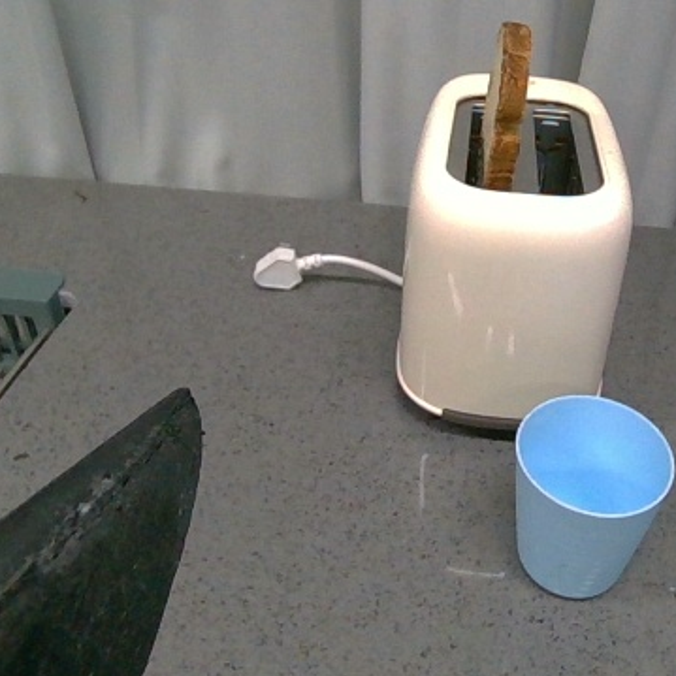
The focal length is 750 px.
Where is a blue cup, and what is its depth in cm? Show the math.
Location: (594, 462)
Edge pixels: (595, 396), (595, 594)
Apparent size = 594 - 396 = 198 px
Actual size ~ 10.0 cm
Depth = focal length * actual size / apparent size = 750 * 10.0 / 198 = 37.9 cm
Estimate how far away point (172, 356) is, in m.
0.534
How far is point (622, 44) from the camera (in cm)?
62.4
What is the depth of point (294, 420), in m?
0.487
